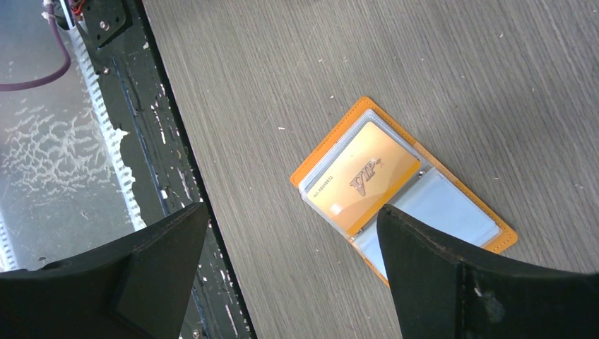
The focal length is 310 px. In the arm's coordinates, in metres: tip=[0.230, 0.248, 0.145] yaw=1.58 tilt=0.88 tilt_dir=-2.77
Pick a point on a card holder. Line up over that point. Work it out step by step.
Card holder: at (369, 169)
Going straight down, the gripper lands at: (347, 185)
Gap right in the image ≈ 0.017 m
Gap up in the image ≈ 0.014 m
Image right, in the arm's axes = (cos(yaw), sin(yaw)) = (cos(1.58), sin(1.58)) = (-0.009, 1.000)
Image up, in the arm's axes = (-sin(yaw), cos(yaw)) = (-1.000, -0.009)
Move = gap right × image right + gap up × image up = 0.017 × (-0.009, 1.000) + 0.014 × (-1.000, -0.009) = (-0.014, 0.017) m
New position = tip + move = (0.230, 0.248) + (-0.014, 0.017) = (0.216, 0.265) m
Length of the move = √((-0.014)² + 0.017²) = 0.022 m
Lined up already (within 0.02 m)? 0.022 ≥ 0.02, so no
